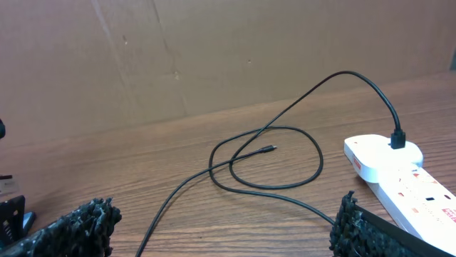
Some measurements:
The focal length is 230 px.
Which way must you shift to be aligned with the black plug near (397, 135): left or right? right
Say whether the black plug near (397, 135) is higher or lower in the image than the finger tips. higher
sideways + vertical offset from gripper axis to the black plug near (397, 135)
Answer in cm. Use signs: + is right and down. [20.0, 4.9]
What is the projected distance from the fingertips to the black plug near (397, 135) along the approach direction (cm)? 16.9
